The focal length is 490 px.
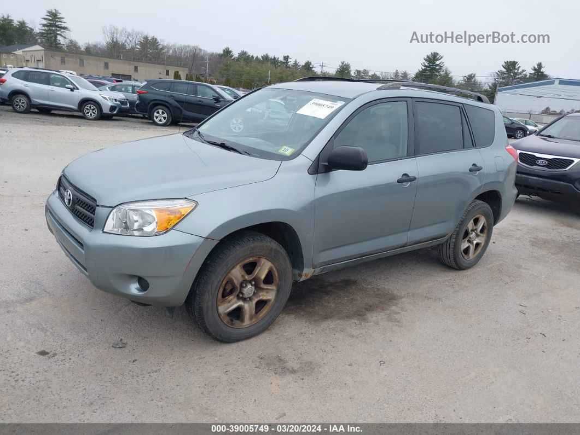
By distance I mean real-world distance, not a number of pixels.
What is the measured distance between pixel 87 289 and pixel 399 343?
99.2 inches

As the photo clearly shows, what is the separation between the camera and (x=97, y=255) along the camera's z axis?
296cm

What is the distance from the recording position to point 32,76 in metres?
16.3

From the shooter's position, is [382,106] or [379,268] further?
[379,268]

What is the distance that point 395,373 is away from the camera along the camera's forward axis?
3.21 metres

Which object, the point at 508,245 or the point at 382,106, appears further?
the point at 508,245

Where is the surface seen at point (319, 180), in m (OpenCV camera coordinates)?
(0.22, -0.27, 3.56)

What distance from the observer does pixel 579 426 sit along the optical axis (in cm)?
284

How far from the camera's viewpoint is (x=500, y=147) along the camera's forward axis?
17.4 ft

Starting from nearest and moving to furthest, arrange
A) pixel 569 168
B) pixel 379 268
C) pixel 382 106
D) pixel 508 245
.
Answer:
1. pixel 382 106
2. pixel 379 268
3. pixel 508 245
4. pixel 569 168

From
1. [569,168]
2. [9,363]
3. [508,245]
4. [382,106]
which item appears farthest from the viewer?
[569,168]

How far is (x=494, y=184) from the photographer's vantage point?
5.11 meters

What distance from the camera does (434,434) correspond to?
2674 millimetres

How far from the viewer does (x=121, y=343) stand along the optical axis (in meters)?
3.30

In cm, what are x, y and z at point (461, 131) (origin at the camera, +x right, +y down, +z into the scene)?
(171, -86, 488)

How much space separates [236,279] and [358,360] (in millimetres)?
1000

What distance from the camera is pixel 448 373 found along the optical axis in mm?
3262

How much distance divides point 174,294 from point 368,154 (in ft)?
6.28

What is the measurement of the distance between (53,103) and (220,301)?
1580 cm

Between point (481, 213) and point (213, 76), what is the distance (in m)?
61.8

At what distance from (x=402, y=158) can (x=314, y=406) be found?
2265 millimetres

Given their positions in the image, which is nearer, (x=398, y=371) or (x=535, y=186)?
(x=398, y=371)

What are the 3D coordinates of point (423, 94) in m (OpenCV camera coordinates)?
(1.24, -1.14, 4.55)
